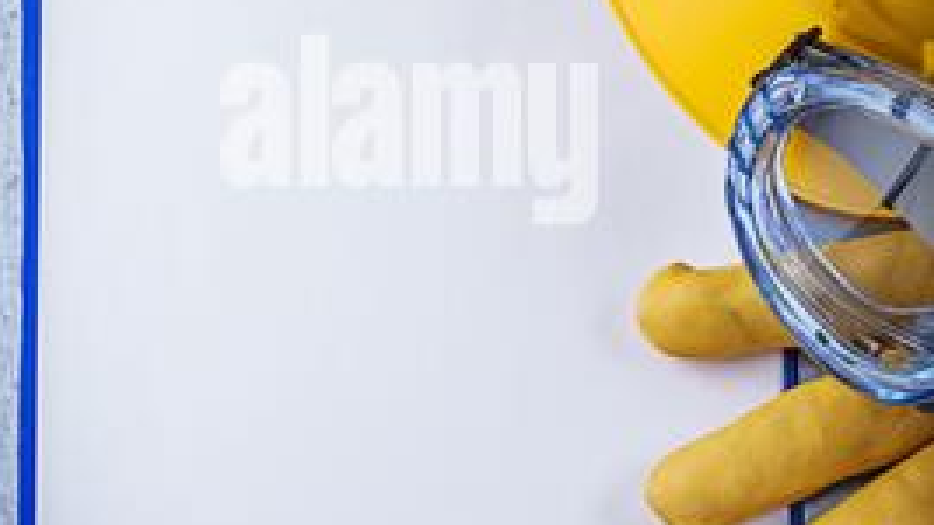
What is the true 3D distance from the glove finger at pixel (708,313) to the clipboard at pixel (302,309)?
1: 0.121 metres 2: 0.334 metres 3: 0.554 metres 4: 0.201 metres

1

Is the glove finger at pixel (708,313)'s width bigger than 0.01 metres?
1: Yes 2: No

1

